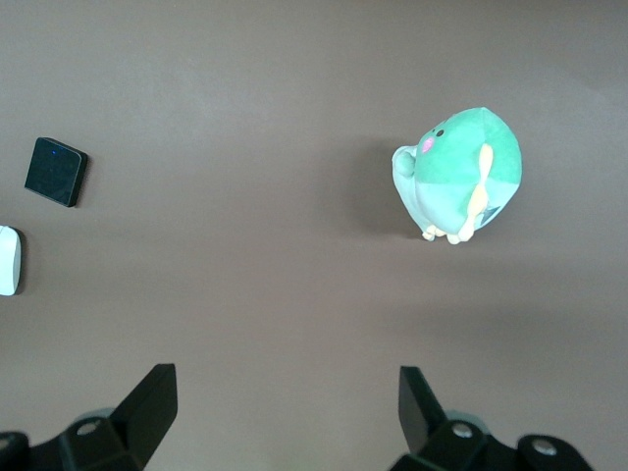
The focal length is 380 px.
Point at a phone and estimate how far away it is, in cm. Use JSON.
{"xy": [56, 171], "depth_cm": 55.5}
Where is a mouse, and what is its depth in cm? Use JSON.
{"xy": [8, 260], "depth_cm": 57.0}
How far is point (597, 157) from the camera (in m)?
0.511
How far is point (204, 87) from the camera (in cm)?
53.4
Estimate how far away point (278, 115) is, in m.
0.533
